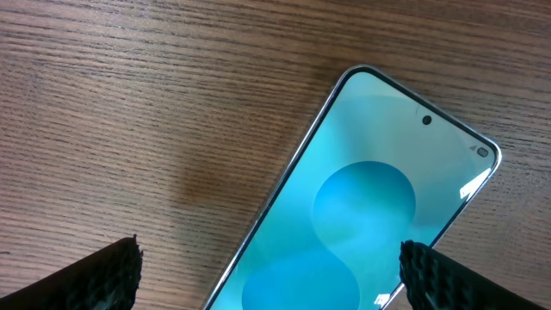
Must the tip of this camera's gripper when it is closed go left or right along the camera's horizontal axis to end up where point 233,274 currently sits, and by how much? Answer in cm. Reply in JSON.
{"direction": "left", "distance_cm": 1.8}

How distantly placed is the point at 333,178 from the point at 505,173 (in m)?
0.08

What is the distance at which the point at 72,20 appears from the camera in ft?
0.33

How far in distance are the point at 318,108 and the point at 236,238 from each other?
6.5 centimetres

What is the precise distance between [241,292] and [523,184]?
0.14 metres

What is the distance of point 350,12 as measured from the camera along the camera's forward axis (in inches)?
4.01

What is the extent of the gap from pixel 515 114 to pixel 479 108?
1.6cm

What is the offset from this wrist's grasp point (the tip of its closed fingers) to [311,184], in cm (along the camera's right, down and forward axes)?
(1.5, -2.2, 2.0)

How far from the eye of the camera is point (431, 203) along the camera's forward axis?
4.67 inches

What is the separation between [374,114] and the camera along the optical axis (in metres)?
0.11

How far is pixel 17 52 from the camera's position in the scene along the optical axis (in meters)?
0.10

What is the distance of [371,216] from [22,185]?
147mm

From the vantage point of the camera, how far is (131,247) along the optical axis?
0.09 meters

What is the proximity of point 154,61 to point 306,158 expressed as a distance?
69 mm

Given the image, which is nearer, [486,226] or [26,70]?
[26,70]

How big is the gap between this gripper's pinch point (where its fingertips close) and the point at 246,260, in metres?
0.03

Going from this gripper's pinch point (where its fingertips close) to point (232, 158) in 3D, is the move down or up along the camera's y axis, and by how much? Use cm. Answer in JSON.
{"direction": "up", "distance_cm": 3.3}

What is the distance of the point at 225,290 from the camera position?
5.07 inches

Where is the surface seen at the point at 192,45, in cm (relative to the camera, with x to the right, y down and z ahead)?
(-3.1, -4.1, 10.4)

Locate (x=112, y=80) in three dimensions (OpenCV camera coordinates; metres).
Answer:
(-0.063, -0.029, 0.106)

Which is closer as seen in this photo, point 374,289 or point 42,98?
point 42,98

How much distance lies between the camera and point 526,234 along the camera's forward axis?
0.13 meters

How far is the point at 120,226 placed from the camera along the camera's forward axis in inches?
4.74

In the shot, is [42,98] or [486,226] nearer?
[42,98]

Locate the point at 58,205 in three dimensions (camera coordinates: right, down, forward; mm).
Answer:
(-93, 21, 118)
